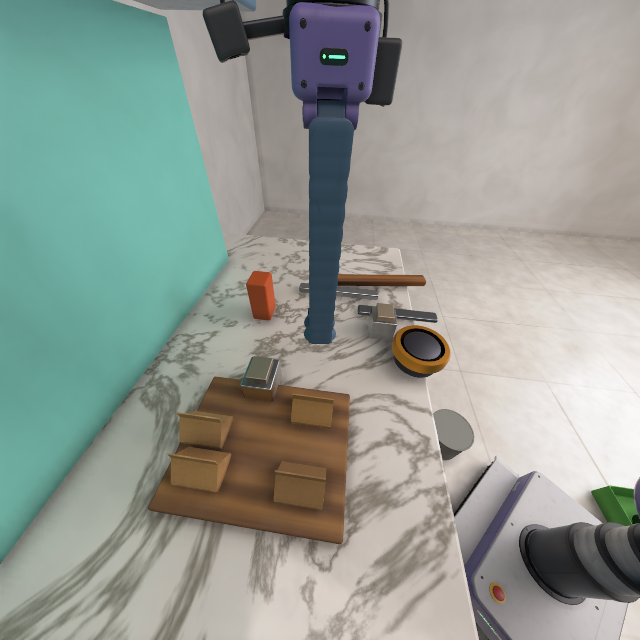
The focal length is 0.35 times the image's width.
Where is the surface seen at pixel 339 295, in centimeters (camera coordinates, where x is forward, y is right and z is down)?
(74.5, 5.9, -7.4)

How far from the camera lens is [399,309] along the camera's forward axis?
69.5 cm

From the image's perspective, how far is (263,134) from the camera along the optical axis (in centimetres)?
294.5

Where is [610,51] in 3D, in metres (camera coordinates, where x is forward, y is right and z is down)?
(2.189, 2.571, -2.376)

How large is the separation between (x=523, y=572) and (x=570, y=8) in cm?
391.9

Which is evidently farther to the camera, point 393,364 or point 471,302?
point 471,302

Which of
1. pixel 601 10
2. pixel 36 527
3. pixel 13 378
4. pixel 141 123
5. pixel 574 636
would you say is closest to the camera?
pixel 13 378

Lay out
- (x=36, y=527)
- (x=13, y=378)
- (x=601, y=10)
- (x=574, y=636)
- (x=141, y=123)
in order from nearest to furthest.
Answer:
(x=13, y=378), (x=36, y=527), (x=141, y=123), (x=574, y=636), (x=601, y=10)

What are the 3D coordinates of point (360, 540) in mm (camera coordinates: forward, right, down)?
(356, 58, 317)

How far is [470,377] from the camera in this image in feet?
5.428

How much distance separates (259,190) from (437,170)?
2.242 m

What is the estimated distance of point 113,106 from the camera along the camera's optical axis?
0.410 metres

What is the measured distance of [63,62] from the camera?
0.336 metres

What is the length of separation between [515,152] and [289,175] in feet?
8.584

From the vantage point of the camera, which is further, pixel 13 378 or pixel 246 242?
pixel 246 242

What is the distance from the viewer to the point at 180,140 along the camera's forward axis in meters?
0.573

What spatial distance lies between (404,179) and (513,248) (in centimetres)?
155.8

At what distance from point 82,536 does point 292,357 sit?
1.375 ft

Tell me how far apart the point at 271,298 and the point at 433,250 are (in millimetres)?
2769

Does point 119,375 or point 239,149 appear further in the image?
point 239,149

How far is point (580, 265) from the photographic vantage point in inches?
107.79

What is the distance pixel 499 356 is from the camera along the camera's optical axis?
70.44 inches

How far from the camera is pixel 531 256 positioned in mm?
2849
